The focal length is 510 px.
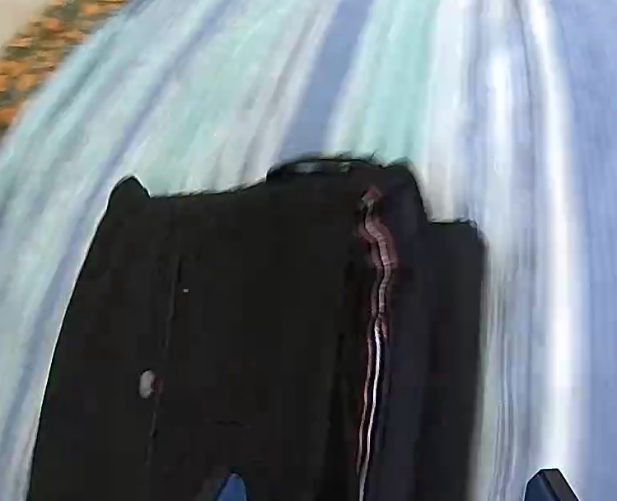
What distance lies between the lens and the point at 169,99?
596 millimetres

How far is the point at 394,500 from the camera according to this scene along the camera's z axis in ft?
0.474

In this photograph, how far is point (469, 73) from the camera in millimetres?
297

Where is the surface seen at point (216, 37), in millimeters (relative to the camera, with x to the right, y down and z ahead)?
(-132, -296, 652)

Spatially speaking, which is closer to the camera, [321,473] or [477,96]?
[321,473]

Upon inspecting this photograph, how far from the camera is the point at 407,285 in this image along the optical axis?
0.562 ft

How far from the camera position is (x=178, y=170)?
453 mm

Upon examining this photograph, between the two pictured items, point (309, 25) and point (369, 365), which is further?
point (309, 25)

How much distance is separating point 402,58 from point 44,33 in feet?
3.690

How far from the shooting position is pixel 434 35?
13.60 inches

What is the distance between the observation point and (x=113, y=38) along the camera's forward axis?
0.991 metres

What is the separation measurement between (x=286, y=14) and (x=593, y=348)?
50.8 cm

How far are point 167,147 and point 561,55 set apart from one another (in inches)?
14.69

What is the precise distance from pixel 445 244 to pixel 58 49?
3.792ft

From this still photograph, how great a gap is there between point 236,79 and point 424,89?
0.810ft

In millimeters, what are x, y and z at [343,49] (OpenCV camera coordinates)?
(25, -171, 405)

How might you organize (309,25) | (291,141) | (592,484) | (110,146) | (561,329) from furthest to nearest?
(110,146) > (309,25) > (291,141) > (561,329) > (592,484)

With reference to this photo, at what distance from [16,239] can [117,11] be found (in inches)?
27.69

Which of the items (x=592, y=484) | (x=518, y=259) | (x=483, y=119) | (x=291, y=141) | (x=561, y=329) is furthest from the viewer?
(x=291, y=141)

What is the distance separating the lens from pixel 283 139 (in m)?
0.374

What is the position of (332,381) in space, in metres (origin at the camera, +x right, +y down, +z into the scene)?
(0.008, 0.045, 0.170)

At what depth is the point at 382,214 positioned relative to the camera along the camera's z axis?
18.2 cm

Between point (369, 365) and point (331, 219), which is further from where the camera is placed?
point (331, 219)
